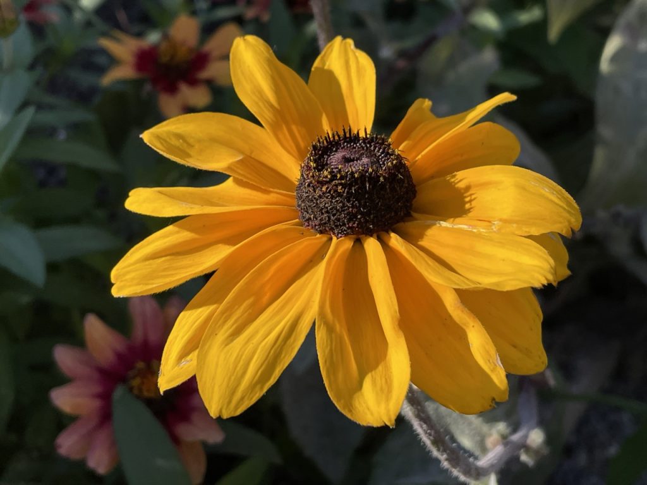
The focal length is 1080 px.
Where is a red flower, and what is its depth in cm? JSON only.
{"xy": [174, 62], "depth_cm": 36.3}
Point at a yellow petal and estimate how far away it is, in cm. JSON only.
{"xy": [361, 335], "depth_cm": 20.8}
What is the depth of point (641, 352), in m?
0.356
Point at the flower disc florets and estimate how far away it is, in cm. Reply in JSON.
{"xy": [353, 185], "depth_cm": 22.0}
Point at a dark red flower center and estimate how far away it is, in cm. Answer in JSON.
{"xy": [170, 64], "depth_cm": 36.3}
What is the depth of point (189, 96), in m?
0.352
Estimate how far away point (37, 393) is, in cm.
30.3
